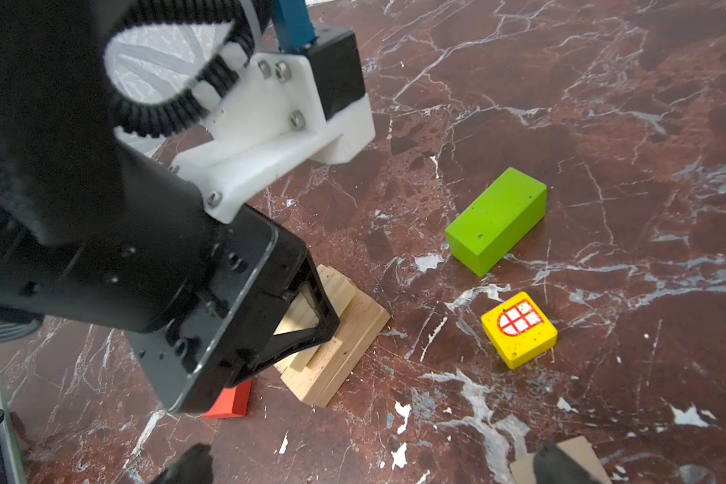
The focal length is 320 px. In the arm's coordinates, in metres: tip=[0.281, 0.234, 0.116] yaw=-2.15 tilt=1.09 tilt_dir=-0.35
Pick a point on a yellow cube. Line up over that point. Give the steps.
Yellow cube: at (520, 329)
Where the gripper would land: (445, 476)
Error right in the picture: about 0.055 m
Error up in the picture: about 0.064 m
Picture right, in the arm's axes = (cos(yaw), sin(yaw)) = (cos(-2.15), sin(-2.15)) = (-0.547, -0.837)
Picture up, in the arm's axes = (-sin(yaw), cos(yaw)) = (0.837, -0.547)
Move = error right * picture right + error up * picture up = 0.055 * (-0.547, -0.837) + 0.064 * (0.837, -0.547) = (0.023, -0.081) m
Goal = tip + move = (0.281, 0.234) + (0.023, -0.081) = (0.304, 0.153) m
Distance to move = sqrt(0.023^2 + (-0.081)^2) = 0.084 m
Already lined up (within 0.02 m)? 0.084 >= 0.02, so no
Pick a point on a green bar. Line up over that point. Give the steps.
Green bar: at (501, 216)
Where the gripper would land: (445, 476)
Error right in the picture: about 0.061 m
Error up in the picture: about 0.132 m
Picture right, in the arm's axes = (cos(yaw), sin(yaw)) = (cos(-2.15), sin(-2.15)) = (-0.547, -0.837)
Picture up, in the arm's axes = (-sin(yaw), cos(yaw)) = (0.837, -0.547)
Move = error right * picture right + error up * picture up = 0.061 * (-0.547, -0.837) + 0.132 * (0.837, -0.547) = (0.077, -0.123) m
Goal = tip + move = (0.281, 0.234) + (0.077, -0.123) = (0.358, 0.111) m
Distance to move = sqrt(0.077^2 + (-0.123)^2) = 0.145 m
Already lined up (within 0.02 m)? 0.145 >= 0.02, so no
